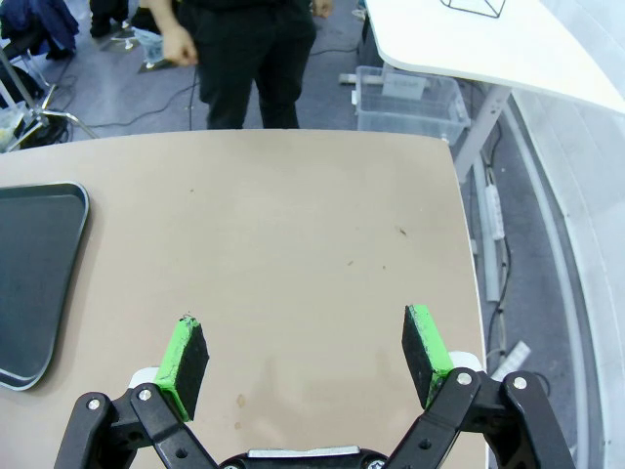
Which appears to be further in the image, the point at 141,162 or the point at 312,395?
the point at 141,162

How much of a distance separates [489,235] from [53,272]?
1.45 meters

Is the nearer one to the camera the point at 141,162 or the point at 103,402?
the point at 103,402

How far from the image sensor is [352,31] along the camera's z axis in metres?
2.01

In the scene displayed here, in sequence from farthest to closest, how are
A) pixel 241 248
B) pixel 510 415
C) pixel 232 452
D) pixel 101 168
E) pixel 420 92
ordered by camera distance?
pixel 420 92, pixel 101 168, pixel 241 248, pixel 232 452, pixel 510 415

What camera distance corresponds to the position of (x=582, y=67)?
0.56 m

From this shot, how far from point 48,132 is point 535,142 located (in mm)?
2724

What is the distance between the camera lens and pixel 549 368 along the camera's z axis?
108.2cm

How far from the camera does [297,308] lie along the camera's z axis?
0.32 m

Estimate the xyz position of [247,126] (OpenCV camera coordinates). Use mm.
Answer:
(-299, -538, 1546)

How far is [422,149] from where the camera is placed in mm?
409

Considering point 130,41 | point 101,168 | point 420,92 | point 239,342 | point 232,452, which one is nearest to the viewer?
point 232,452

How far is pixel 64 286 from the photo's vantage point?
12.37 inches

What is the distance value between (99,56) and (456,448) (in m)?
2.83

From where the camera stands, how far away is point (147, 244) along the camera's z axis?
35.1 cm

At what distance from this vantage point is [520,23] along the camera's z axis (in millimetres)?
625

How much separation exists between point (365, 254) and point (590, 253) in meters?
1.33

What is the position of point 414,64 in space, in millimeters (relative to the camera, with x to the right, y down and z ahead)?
(165, -290, 508)

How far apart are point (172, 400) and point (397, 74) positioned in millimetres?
1816

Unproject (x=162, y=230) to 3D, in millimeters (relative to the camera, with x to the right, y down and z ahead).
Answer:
(-162, -15, 358)

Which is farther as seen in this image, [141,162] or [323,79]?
[323,79]

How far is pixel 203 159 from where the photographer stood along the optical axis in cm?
40.1

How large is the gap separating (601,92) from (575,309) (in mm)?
982
